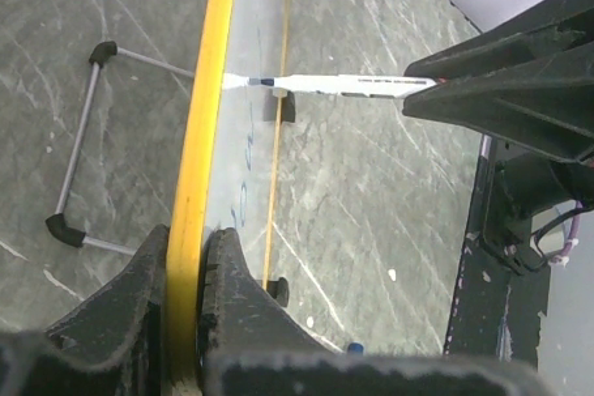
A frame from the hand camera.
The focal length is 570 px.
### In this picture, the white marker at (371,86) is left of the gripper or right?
Right.

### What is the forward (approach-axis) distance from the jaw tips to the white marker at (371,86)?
Roughly 0.109 m.

